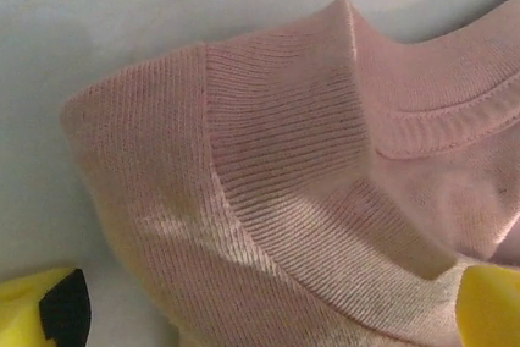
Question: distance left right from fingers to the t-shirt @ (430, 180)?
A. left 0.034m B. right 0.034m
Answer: B

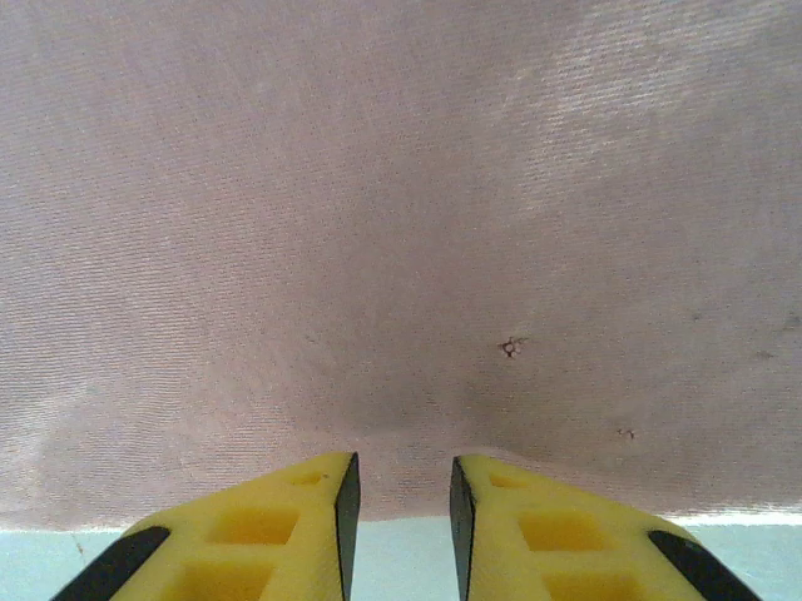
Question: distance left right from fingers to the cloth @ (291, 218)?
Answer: left 0.020m

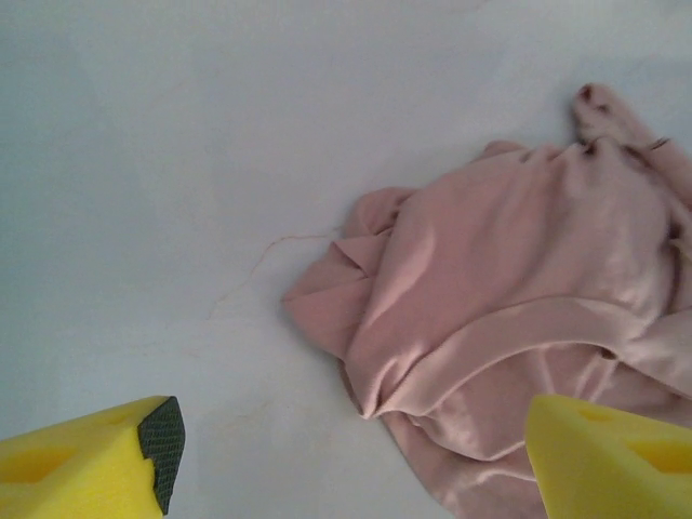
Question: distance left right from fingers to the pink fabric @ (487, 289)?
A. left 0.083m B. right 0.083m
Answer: B

